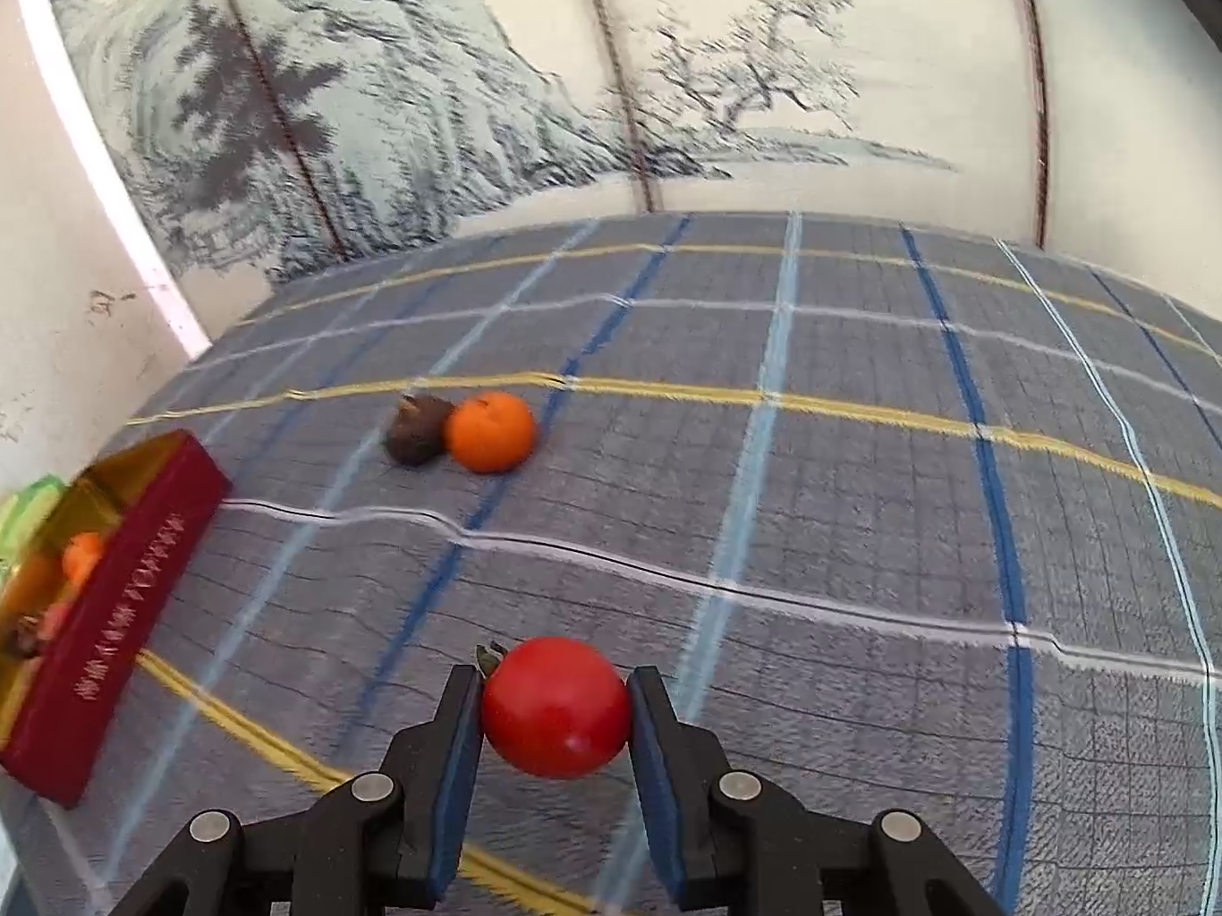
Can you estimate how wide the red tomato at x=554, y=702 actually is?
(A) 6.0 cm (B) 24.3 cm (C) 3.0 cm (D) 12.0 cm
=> (C)
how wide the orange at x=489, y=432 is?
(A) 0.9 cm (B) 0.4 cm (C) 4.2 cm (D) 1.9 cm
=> (C)
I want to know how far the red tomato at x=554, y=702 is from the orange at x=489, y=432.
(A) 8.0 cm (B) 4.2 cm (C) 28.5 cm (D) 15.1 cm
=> (D)
